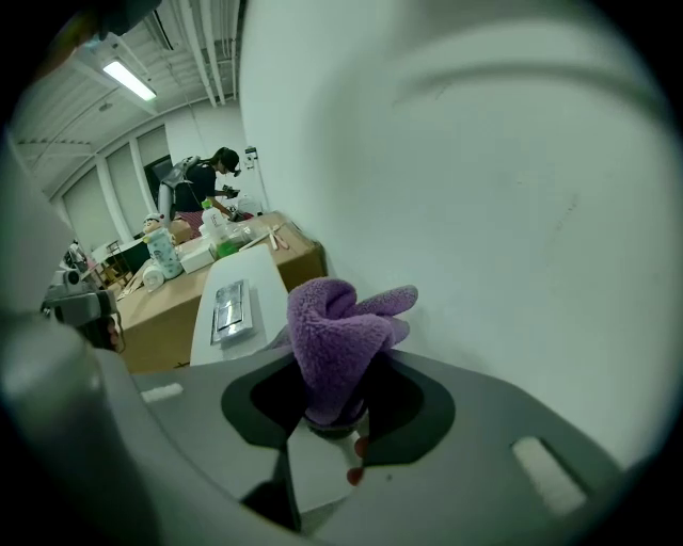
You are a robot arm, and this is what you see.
(1) How far into the scene is the point at (416, 279), counting from the camera (mm)?
Solution: Depth: 171 mm.
(2) Tell me the distance from the camera to the point at (454, 211). Give it in mm.
Solution: Looks like 107 mm.
(3) What's the length of the vector from the point at (416, 279) to the point at (483, 315) (mm)?
Solution: About 78 mm apart.
(4) Is it the point at (318, 251) or the point at (406, 139) that's closer to the camera?
Solution: Looks like the point at (406, 139).
